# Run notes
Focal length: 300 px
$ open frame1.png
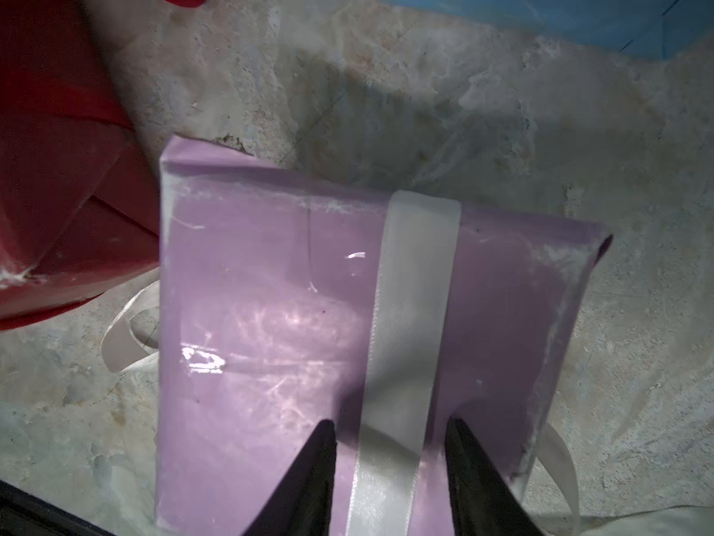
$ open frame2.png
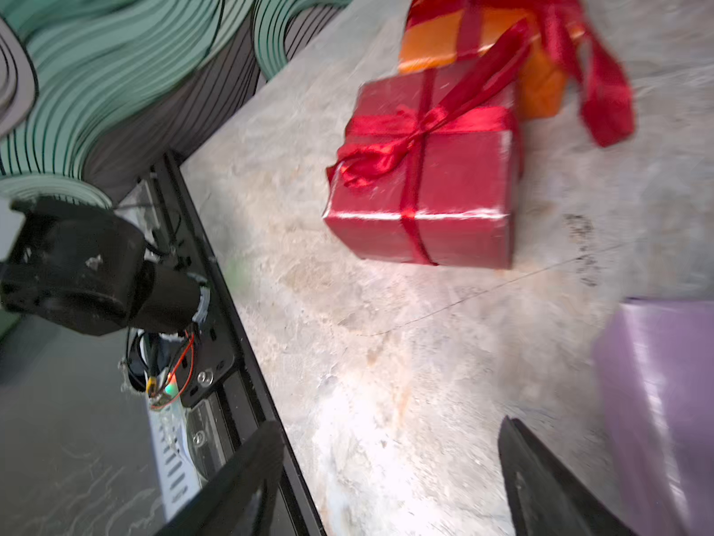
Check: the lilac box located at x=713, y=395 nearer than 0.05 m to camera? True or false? false
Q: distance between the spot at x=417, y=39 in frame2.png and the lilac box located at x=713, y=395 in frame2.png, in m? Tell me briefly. Roughly 0.288 m.
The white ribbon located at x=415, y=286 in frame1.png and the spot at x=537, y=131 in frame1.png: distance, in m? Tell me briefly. Somewhere around 0.118 m.
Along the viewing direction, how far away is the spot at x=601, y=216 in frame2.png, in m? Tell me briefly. 0.218 m, roughly.
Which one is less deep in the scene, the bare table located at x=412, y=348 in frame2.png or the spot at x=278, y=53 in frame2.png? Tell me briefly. Closer: the bare table located at x=412, y=348 in frame2.png
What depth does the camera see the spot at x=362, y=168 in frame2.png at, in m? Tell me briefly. It's about 0.226 m away.
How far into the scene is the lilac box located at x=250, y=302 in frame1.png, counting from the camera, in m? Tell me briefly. About 0.100 m from the camera.
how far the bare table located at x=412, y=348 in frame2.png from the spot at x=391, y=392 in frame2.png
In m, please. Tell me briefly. The distance is about 0.036 m.
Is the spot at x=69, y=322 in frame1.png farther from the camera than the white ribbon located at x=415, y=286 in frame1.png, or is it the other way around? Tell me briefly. The spot at x=69, y=322 in frame1.png.
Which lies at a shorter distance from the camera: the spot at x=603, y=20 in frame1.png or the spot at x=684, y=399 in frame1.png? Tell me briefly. The spot at x=603, y=20 in frame1.png is nearer.
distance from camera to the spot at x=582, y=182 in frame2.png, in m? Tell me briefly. Maybe 0.232 m.
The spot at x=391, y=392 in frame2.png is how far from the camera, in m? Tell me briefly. Approximately 0.238 m.
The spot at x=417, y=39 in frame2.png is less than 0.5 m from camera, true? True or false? true
